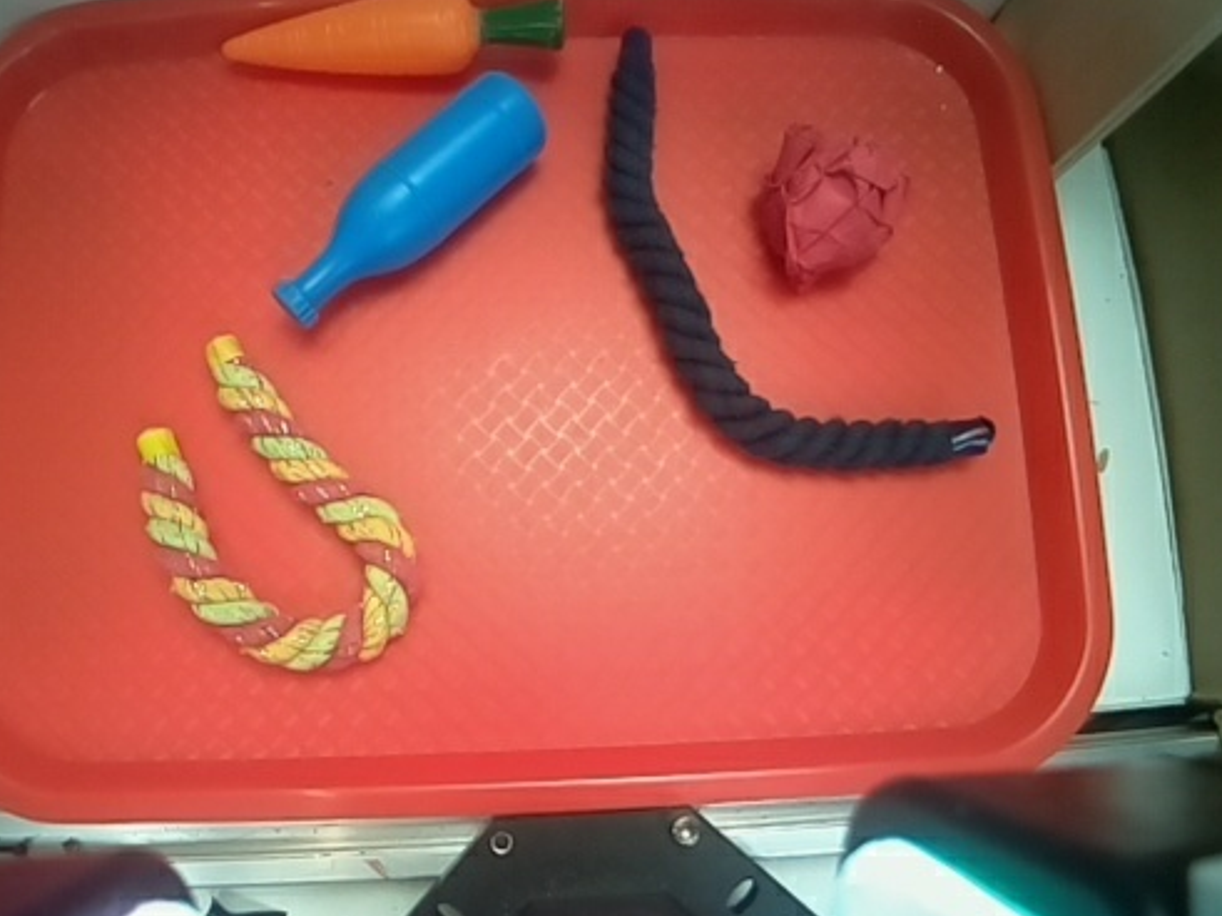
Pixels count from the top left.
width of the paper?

The span of the paper from edge to edge is 4.8 cm.

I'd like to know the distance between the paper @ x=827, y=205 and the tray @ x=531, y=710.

As the crow flies, the paper to the tray is 20.6 cm.

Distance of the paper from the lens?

The range from the camera to the paper is 28.4 cm.

